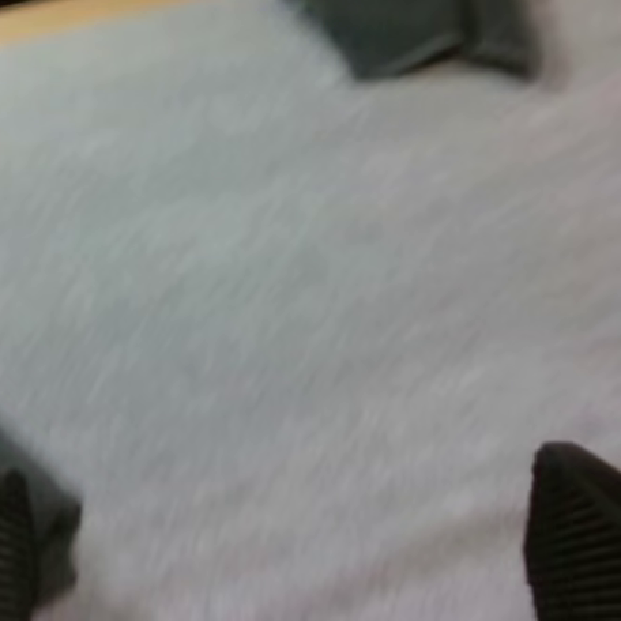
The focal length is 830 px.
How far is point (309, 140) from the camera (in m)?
0.562
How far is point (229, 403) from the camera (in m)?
0.417
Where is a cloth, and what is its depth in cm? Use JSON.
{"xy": [392, 21], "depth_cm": 62.6}
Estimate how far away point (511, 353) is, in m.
0.430
